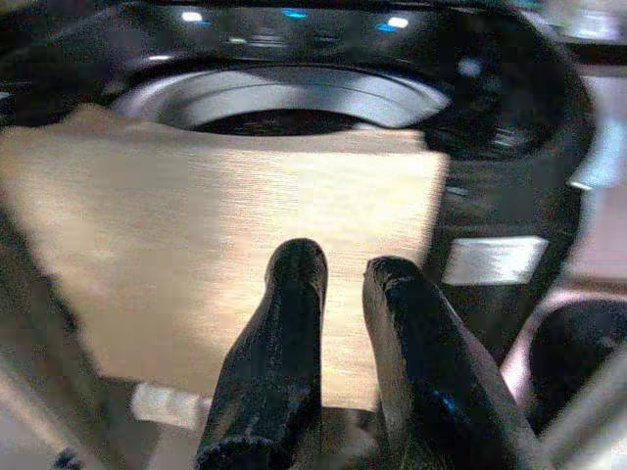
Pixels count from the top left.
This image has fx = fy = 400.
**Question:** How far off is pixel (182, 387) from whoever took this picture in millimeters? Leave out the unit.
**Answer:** 440

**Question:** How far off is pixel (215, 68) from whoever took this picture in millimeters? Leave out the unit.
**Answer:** 662

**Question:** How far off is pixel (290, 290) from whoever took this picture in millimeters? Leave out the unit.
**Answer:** 73

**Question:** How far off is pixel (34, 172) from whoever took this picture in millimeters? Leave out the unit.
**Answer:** 313

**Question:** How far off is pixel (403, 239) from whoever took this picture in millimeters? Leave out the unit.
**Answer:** 296

